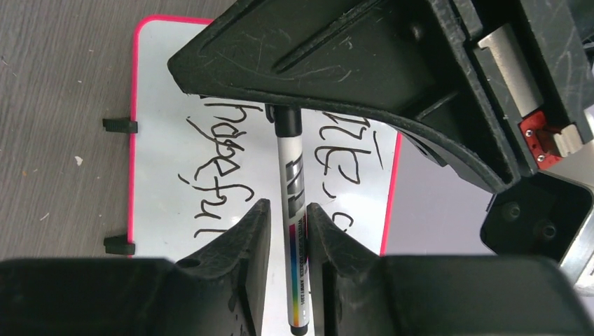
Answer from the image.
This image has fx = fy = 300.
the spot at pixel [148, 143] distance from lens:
33.6 centimetres
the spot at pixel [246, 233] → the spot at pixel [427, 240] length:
58.5 centimetres
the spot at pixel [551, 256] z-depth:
11.6 centimetres
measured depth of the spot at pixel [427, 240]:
60.0 centimetres
